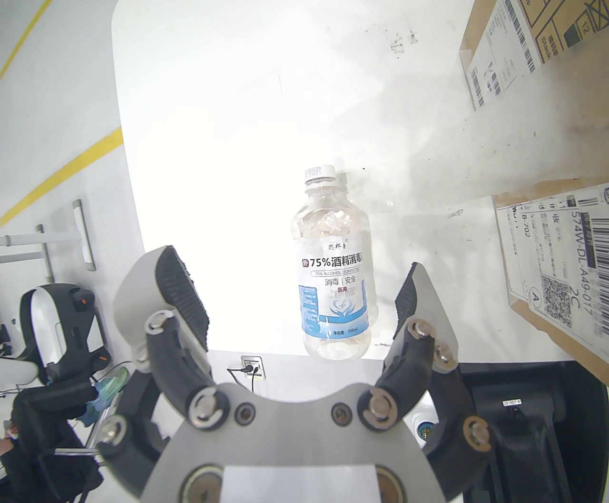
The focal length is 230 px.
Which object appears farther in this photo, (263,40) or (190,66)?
(190,66)

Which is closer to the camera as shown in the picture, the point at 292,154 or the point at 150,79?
the point at 292,154

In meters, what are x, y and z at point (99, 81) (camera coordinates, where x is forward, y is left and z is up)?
(1.181, 1.121, 0.978)

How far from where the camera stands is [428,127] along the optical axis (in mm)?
201

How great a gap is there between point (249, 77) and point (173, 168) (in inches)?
6.21

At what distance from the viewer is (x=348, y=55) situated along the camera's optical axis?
216 millimetres

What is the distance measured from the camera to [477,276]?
0.20m

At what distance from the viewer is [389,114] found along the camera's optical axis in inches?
8.32

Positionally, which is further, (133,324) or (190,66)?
(190,66)

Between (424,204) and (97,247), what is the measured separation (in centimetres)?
179.9

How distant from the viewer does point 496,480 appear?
46.4 centimetres

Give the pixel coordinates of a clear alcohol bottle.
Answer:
[336, 285]

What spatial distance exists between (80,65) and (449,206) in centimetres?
210.1

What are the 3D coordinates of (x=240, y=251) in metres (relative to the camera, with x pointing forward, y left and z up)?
(0.294, 0.072, 0.003)

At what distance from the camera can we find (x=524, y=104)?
0.381ft

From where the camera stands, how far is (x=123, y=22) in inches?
12.60

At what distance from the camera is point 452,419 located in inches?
2.62

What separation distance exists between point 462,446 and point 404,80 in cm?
26.4
